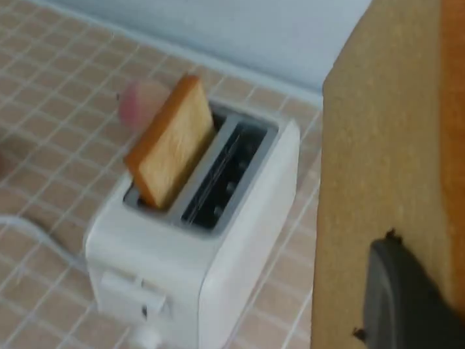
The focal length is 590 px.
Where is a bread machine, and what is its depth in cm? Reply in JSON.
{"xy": [195, 244], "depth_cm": 46.8}
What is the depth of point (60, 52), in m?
0.89
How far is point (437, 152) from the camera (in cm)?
8.3
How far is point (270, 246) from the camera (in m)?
0.61
